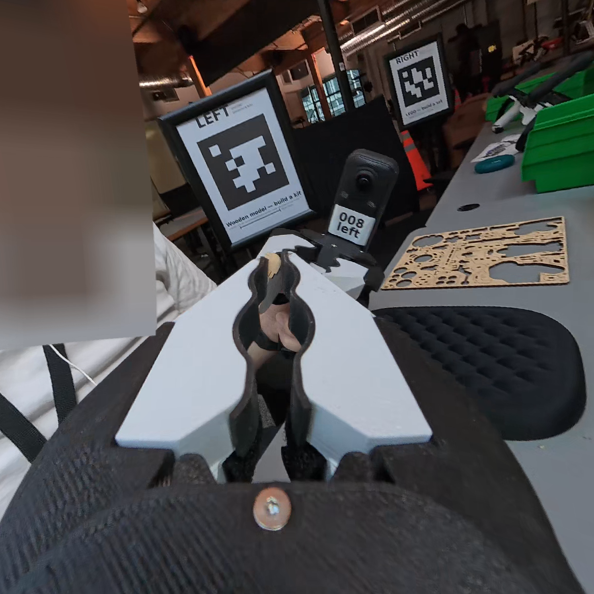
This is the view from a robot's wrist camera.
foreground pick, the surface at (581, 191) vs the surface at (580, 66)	the surface at (581, 191)
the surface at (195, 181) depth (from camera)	66 cm
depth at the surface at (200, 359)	8 cm
